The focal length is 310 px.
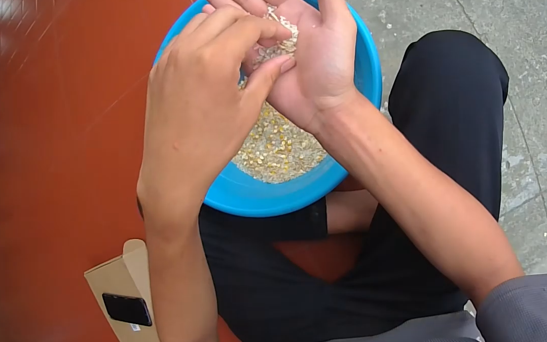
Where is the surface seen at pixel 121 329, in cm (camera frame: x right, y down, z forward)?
(-42.8, 42.2, 69.6)

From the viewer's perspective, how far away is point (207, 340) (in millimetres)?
336

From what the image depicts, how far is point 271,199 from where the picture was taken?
45.8cm

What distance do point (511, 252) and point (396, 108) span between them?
0.212 meters

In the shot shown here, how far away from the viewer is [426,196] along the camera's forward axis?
0.257 metres

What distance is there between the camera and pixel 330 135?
0.857 feet

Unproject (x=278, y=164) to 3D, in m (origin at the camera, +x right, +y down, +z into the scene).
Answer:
(0.008, -0.011, 0.550)

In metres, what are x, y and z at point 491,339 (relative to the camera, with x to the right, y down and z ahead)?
(0.199, 0.160, 0.206)

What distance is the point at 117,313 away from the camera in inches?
26.77

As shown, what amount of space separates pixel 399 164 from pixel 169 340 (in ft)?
1.020

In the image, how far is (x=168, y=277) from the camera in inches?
10.45

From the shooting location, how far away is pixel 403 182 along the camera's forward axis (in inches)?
10.14

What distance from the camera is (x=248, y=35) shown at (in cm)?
19.8

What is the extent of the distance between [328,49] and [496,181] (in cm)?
24.6

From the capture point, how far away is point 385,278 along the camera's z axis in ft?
1.496

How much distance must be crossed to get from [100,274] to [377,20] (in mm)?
1086
